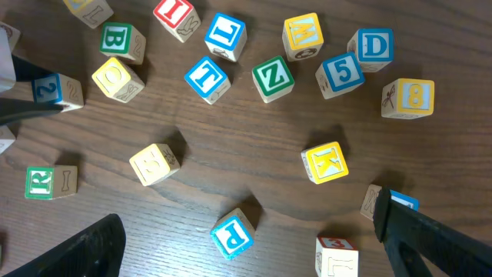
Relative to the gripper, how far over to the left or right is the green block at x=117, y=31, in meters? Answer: left 0.123
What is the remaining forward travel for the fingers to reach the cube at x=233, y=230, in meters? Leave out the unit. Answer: 0.093
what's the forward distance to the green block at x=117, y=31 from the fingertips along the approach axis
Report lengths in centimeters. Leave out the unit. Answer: 18.7
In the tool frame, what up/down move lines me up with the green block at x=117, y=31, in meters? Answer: up 0.065
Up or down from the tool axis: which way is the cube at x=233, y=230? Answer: down
